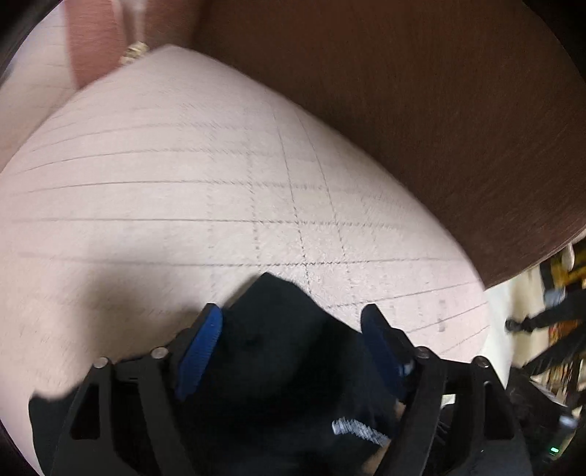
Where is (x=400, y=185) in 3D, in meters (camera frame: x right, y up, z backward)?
(0.132, 0.074, -0.243)

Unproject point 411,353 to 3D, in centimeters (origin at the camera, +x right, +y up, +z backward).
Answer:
(4.7, -4.2, -7.2)

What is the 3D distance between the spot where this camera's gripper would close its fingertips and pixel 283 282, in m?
0.026

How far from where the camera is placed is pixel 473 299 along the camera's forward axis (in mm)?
222

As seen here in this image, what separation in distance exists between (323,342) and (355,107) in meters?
0.264

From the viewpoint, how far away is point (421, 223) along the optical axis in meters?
0.229

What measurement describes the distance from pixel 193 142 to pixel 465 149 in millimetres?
282

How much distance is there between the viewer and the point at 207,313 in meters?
0.106

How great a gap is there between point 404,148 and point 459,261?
0.161 meters

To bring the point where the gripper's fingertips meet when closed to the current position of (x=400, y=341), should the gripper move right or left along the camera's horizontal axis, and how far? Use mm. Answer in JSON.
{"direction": "right", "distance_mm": 46}

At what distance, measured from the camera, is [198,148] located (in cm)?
17.7

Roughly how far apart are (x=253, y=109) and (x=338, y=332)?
0.775 feet

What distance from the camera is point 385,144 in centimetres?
24.5

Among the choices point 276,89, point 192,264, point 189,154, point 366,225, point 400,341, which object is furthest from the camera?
point 276,89

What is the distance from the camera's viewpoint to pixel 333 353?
0.468ft

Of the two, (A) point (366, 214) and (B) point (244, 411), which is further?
(A) point (366, 214)

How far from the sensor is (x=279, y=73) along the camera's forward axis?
25.4cm

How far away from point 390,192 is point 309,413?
0.226 m

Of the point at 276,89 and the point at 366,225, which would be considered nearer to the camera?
the point at 366,225

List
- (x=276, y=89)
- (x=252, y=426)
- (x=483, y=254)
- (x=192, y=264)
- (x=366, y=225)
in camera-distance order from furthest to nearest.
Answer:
(x=276, y=89), (x=483, y=254), (x=366, y=225), (x=192, y=264), (x=252, y=426)

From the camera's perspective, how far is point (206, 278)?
0.468ft

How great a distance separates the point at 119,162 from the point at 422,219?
1.056 ft

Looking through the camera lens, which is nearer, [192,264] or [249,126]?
[192,264]

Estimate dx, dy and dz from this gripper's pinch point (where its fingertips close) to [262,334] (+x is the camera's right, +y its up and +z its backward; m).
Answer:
(-0.018, -0.021, -0.004)

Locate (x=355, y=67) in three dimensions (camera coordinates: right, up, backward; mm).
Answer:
(76, 213, -198)

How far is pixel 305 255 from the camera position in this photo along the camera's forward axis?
171mm

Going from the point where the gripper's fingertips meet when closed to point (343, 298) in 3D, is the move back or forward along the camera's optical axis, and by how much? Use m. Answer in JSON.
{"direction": "forward", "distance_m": 0.036}
